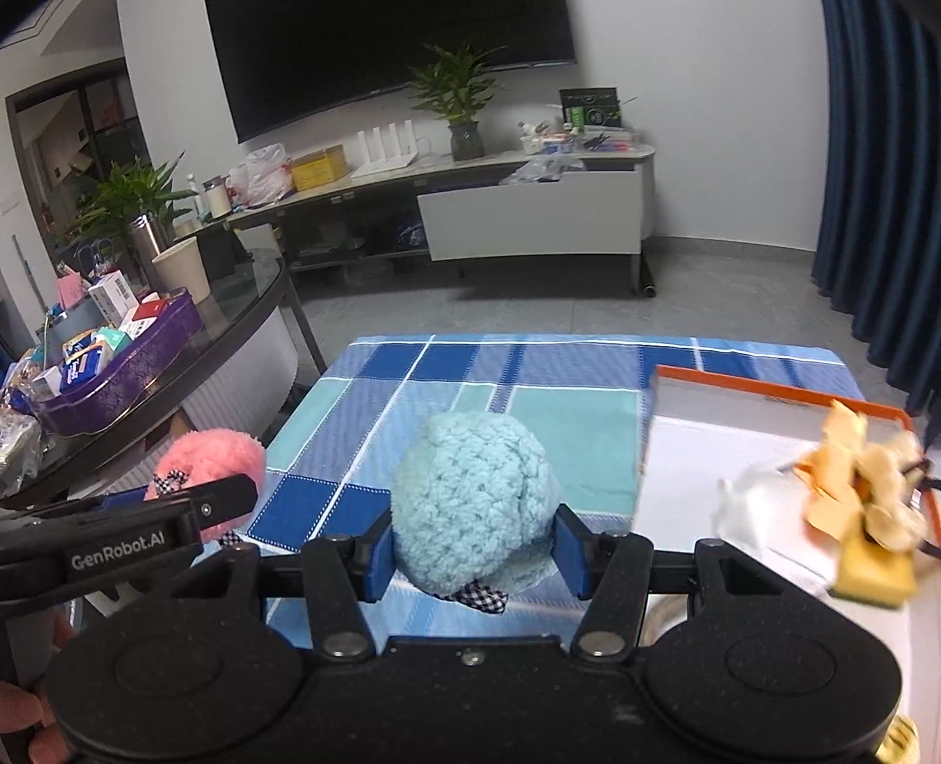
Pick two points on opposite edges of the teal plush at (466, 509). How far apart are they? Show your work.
Physical size ~ 4.6 cm
Edge pixels: (391, 501), (553, 519)
Size in pixels = sqrt((553 - 391)**2 + (519 - 501)**2) = 163 px
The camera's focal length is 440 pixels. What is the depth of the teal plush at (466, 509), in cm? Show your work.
Depth = focal length * physical size / size in pixels = 440 * 4.6 / 163 = 12.4 cm
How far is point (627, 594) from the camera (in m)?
0.071
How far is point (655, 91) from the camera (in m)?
1.105
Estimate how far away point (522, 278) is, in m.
1.475
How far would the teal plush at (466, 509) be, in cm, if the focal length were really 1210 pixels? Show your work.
Depth = focal length * physical size / size in pixels = 1210 * 4.6 / 163 = 34.1 cm
